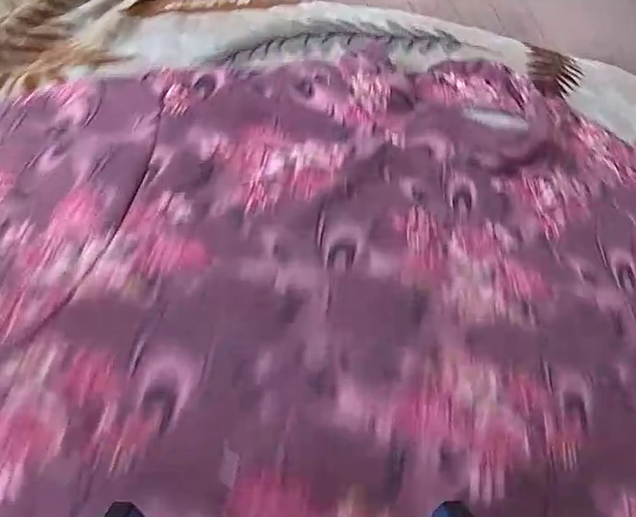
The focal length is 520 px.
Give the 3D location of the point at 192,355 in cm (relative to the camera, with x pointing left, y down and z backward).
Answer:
(3.8, 2.9, -15.2)

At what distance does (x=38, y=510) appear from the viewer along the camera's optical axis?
0.379 ft

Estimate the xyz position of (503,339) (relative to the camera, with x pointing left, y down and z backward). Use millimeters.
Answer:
(-69, 27, -180)

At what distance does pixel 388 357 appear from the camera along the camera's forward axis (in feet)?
0.542

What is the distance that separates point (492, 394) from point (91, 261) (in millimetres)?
146

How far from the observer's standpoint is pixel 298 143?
0.233 meters

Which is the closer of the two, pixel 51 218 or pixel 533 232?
pixel 51 218

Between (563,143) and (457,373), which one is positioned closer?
(457,373)

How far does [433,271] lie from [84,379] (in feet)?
0.429

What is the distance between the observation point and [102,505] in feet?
0.397

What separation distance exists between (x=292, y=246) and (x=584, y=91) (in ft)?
1.050

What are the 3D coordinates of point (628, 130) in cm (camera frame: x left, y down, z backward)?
(-23.8, -11.3, -34.3)

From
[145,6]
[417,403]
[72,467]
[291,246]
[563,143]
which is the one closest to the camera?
[72,467]

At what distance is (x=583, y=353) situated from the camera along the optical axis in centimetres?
18.2

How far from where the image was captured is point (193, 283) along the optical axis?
6.74 inches

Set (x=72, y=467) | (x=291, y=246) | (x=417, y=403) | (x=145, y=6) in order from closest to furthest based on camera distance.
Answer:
1. (x=72, y=467)
2. (x=417, y=403)
3. (x=291, y=246)
4. (x=145, y=6)

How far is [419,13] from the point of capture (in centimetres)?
43.9

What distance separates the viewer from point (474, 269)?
201 mm

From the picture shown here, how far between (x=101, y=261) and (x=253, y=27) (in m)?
0.235

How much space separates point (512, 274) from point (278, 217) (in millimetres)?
97

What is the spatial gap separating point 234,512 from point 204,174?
0.135m

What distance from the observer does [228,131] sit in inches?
9.11

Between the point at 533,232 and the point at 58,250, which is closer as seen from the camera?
the point at 58,250
